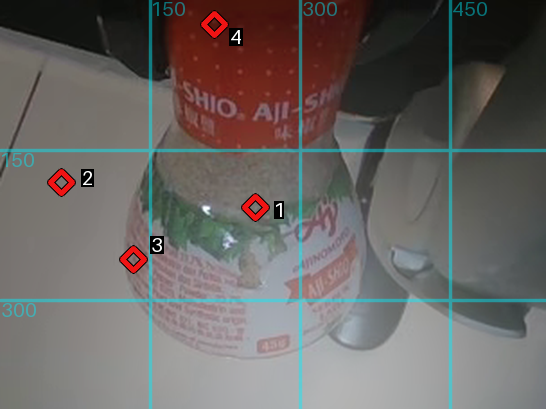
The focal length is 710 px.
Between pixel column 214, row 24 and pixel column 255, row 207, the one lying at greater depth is pixel column 255, row 207.
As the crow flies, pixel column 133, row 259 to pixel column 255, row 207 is 0.033 m.
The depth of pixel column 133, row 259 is 0.126 m.
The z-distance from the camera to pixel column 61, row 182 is 0.587 m.
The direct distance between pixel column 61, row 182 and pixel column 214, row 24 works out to 0.539 m.
